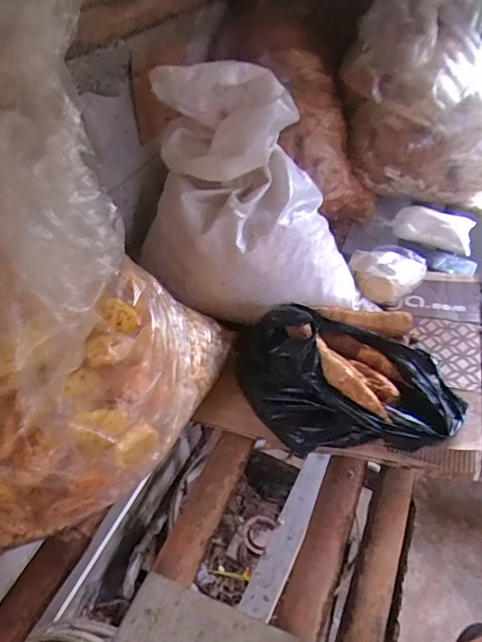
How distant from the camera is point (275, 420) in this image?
705 mm

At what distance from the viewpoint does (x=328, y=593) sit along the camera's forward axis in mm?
551

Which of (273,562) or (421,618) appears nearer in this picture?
(273,562)

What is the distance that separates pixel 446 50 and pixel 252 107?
0.493m

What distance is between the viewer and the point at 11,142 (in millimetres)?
448

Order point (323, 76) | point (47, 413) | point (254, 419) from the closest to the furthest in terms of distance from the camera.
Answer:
point (47, 413) → point (254, 419) → point (323, 76)

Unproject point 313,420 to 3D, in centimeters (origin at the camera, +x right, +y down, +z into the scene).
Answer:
(10.2, 13.9, 67.3)

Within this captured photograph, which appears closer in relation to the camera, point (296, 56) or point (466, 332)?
point (466, 332)

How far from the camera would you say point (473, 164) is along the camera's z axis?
109.9 centimetres

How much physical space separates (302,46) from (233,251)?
0.674m

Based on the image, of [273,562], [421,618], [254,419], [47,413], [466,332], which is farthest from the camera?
[421,618]

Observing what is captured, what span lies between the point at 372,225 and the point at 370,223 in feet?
0.039

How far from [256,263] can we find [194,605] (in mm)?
486

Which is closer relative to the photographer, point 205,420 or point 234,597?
point 205,420

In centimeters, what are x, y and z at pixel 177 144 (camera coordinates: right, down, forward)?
(-10.8, -30.0, 81.6)

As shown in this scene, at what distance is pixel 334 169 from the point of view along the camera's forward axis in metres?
1.118

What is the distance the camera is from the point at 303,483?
102.6 cm

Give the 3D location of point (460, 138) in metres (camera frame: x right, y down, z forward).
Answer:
(0.479, -0.398, 1.051)

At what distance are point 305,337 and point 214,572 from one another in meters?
1.053

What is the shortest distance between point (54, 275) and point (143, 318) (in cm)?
13.8

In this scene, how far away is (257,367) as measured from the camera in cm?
75.8

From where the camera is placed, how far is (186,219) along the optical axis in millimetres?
768

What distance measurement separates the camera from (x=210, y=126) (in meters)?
0.813
